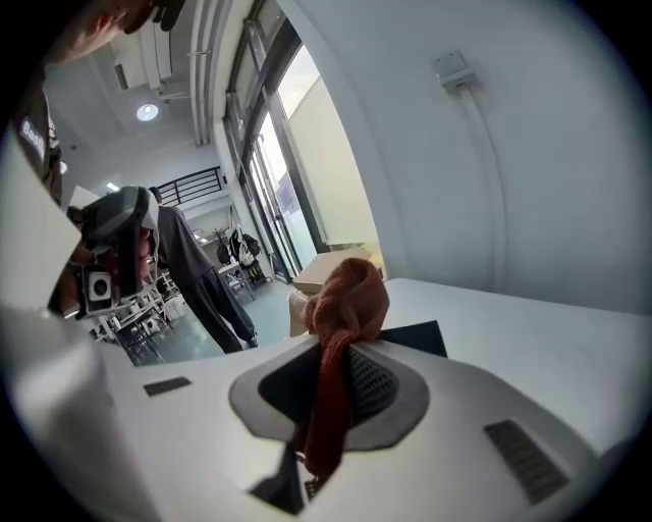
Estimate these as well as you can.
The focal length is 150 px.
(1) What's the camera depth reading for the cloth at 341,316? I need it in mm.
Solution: About 101 millimetres.
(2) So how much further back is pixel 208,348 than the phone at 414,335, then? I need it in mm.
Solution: Pixel 208,348 is 1699 millimetres farther back.
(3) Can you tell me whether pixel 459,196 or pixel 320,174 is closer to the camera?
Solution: Going with pixel 459,196.
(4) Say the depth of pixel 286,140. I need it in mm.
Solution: 1209 millimetres.
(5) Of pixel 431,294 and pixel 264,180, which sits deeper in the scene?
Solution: Pixel 264,180, it's more distant.
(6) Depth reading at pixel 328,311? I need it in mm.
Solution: It's about 102 millimetres away.
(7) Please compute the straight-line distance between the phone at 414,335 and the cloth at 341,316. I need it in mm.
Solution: 87 millimetres
